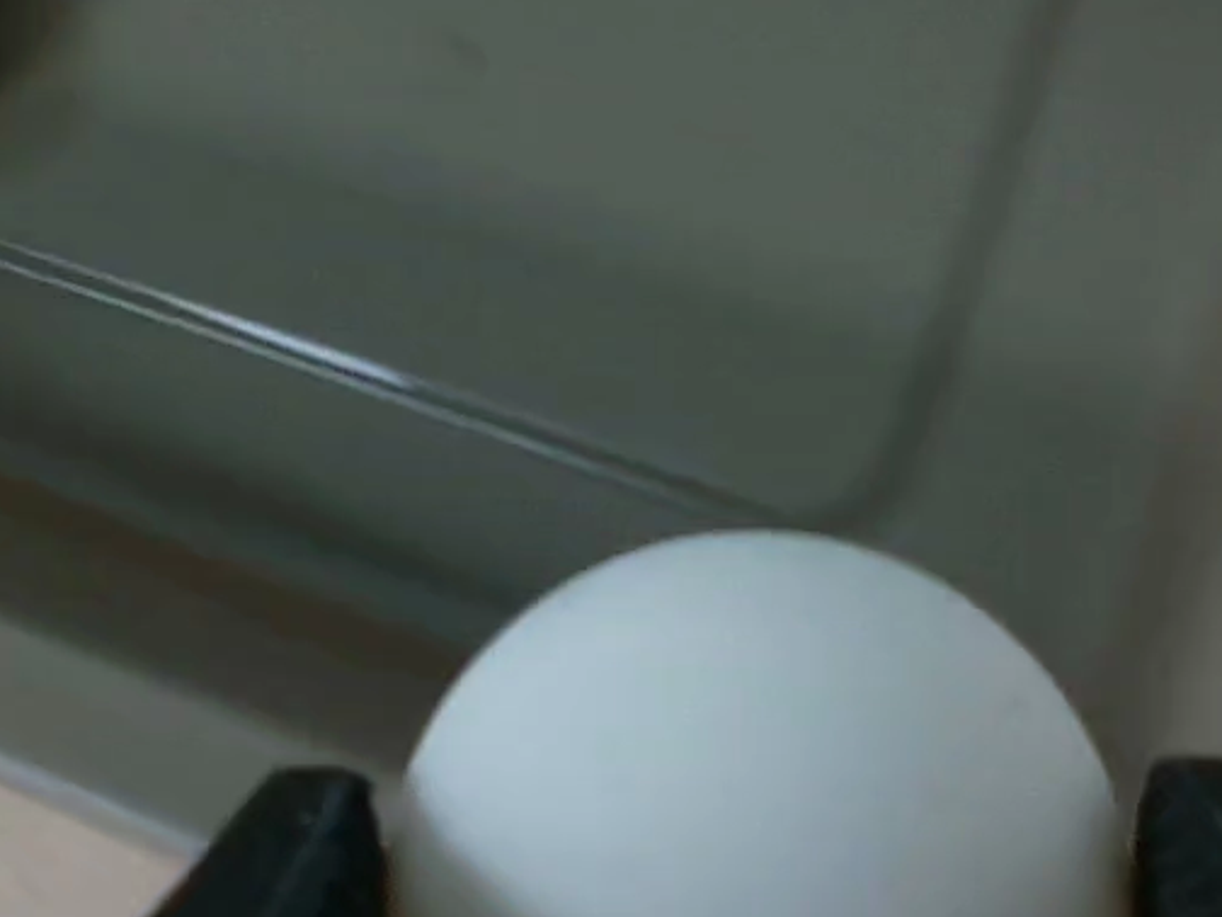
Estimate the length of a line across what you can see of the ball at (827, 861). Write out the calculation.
Physical span ≈ 3.7 cm
Edge pixels: (391, 861), (1126, 861)
Span in the image = 1126 - 391 = 735 px
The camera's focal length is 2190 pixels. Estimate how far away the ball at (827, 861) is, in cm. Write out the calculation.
Distance = focal length × physical span / span in the image = 2190 × 3.7 / 735 = 11.0 cm
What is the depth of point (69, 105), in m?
0.339
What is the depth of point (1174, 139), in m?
0.298
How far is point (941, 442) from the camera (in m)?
0.291
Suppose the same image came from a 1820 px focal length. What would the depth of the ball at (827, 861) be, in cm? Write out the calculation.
Distance = focal length × physical span / span in the image = 1820 × 3.7 / 735 = 9.2 cm
